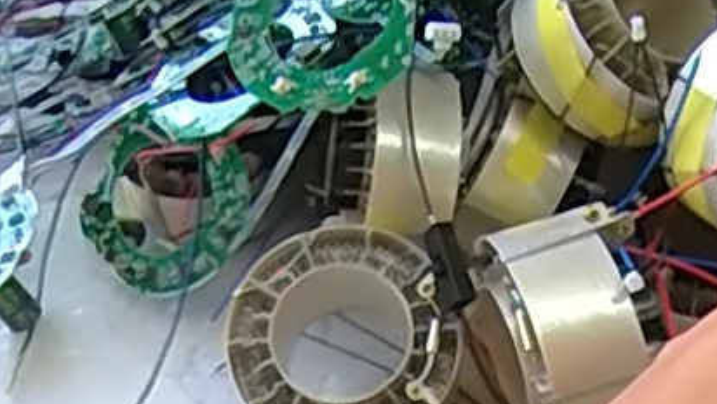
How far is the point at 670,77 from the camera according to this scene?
12.04 inches

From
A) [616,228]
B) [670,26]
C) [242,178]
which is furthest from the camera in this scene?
[242,178]

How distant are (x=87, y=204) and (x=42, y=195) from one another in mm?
24

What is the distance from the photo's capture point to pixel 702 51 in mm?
296

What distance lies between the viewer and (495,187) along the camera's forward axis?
1.115 feet

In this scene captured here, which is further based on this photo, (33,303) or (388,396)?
(33,303)

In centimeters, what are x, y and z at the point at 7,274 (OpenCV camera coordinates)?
(-11.8, 2.4, 36.2)

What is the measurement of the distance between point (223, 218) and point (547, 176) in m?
0.109

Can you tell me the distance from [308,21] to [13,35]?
0.180 m

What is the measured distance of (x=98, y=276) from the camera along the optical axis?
39.1 centimetres

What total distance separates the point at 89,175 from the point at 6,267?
0.153 ft

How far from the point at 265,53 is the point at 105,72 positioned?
11.3 centimetres

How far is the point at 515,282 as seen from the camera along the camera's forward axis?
289mm

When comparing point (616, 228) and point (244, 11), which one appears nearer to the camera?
point (616, 228)

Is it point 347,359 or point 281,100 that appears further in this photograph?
point 347,359

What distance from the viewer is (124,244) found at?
38.0 cm

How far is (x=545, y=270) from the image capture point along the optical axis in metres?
0.289

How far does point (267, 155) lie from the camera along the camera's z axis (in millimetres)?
378

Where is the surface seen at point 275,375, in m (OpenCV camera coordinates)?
(-0.023, 0.049, 0.305)

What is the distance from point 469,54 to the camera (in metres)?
0.364

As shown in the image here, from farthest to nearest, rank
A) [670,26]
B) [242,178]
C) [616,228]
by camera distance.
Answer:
[242,178] > [670,26] > [616,228]

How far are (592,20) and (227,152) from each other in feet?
0.420

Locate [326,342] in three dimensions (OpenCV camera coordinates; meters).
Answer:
(-0.011, 0.046, 0.358)
